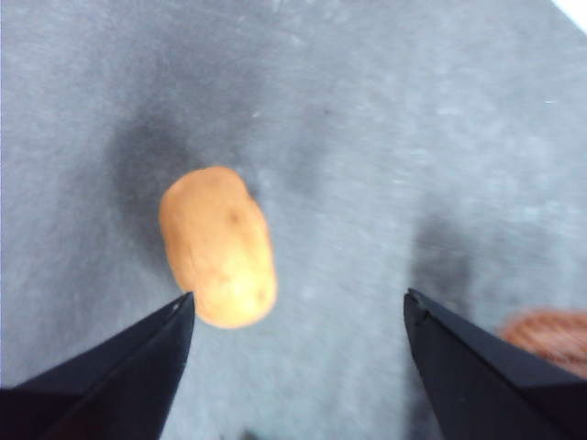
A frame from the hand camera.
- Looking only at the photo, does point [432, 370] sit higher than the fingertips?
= no
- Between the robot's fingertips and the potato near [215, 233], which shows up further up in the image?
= the potato near [215, 233]
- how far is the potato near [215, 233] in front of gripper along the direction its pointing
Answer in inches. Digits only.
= 3.7
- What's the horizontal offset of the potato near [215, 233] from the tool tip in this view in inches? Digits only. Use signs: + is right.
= -1.8
